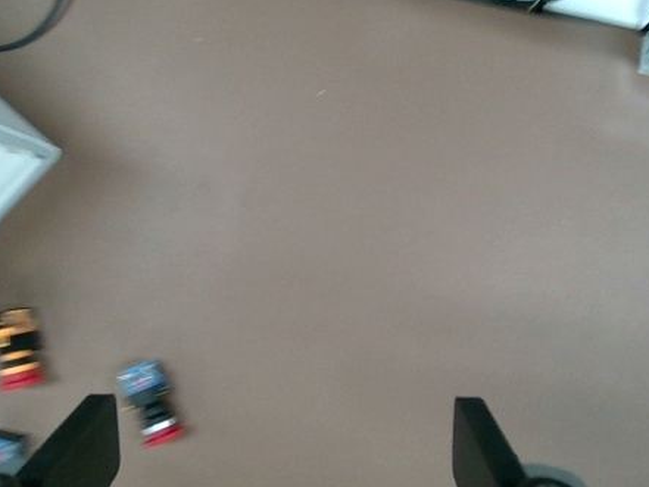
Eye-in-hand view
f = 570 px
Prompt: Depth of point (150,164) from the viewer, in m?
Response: 0.576

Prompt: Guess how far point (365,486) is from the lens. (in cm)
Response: 57.9

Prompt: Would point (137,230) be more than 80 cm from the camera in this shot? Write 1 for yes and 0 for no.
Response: 0

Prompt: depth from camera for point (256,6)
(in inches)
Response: 22.8

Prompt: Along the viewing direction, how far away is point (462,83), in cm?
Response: 58.6

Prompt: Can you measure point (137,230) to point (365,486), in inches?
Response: 13.5

